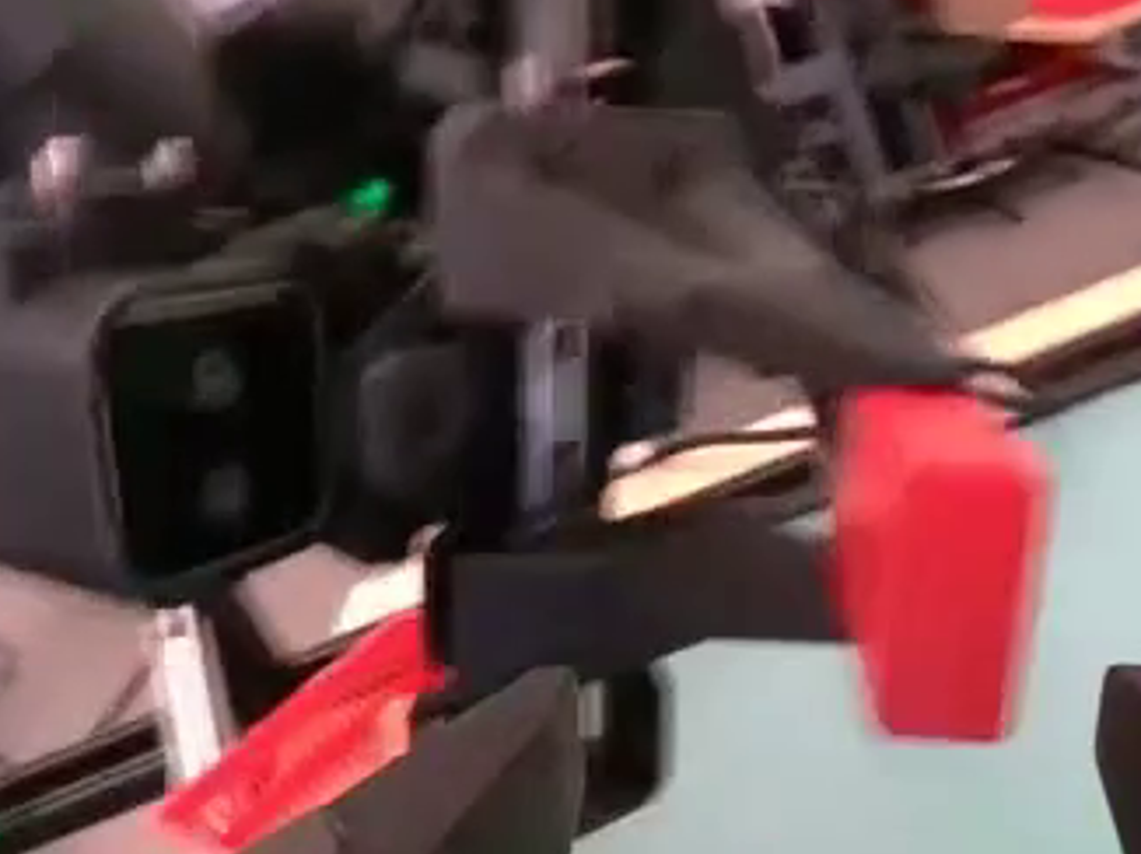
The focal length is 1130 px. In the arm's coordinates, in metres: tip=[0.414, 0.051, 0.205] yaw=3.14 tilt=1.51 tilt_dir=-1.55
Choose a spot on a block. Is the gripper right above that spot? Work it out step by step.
Block: pixel (936, 565)
Where the gripper would land: (844, 719)
Offset right in the image ~ 0.014 m
Offset up in the image ~ 0.002 m
Image right, in the arm's axes = (cos(yaw), sin(yaw)) = (cos(3.14), sin(3.14)) = (-1.000, 0.002)
Image up, in the arm's axes = (-sin(yaw), cos(yaw)) = (-0.002, -1.000)
Move = offset right * image right + offset up * image up = 0.014 * (-1.000, 0.002) + 0.002 * (-0.002, -1.000) = (-0.014, -0.002) m
Target = tip + move = (0.414, 0.051) + (-0.014, -0.002) = (0.400, 0.049) m
Length of the move = sqrt((-0.014)**2 + (-0.002)**2) = 0.014 m
Lined up (within 0.02 m)? 0.014 < 0.02, so yes
